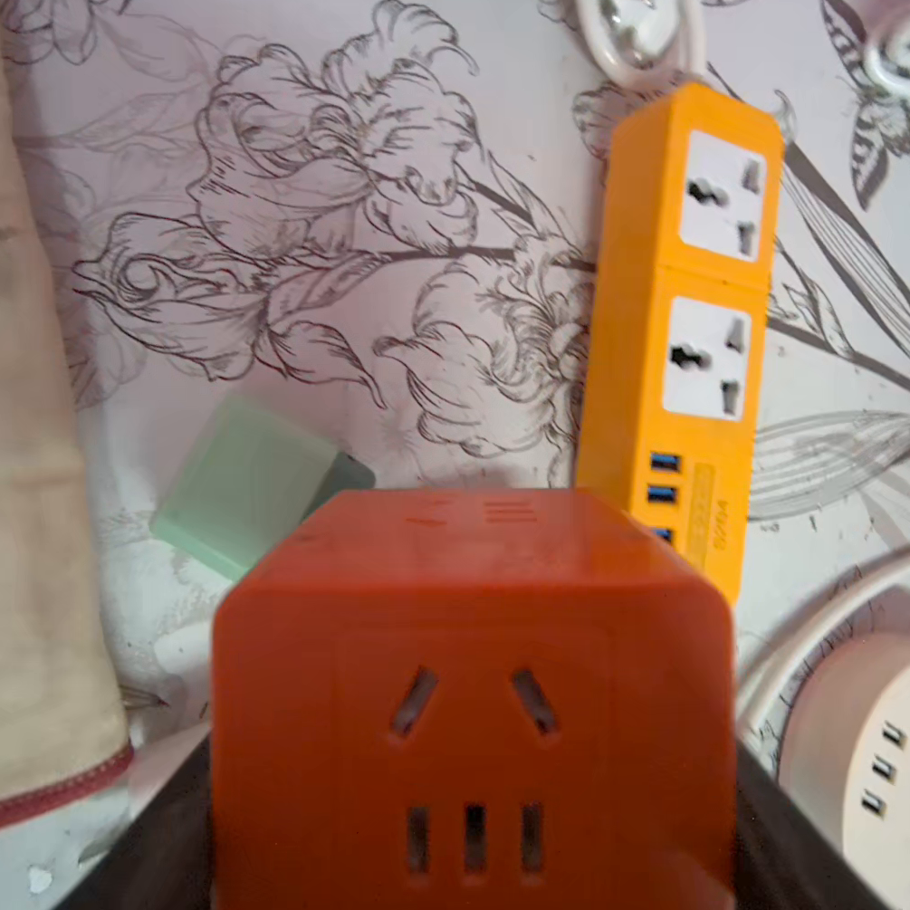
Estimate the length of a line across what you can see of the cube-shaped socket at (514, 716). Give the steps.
Physical size ≈ 5.7 cm
Edges: (213, 716), (732, 716)
Size in the image = 732 - 213 = 519 px
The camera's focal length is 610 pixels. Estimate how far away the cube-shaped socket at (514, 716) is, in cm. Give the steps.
Depth = focal length · physical size / size in the image = 610 · 5.7 / 519 = 6.7 cm
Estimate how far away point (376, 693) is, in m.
0.066
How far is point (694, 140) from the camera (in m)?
0.190
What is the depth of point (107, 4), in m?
0.176
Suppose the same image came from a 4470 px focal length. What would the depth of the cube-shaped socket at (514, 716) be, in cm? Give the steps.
Depth = focal length · physical size / size in the image = 4470 · 5.7 / 519 = 49.1 cm
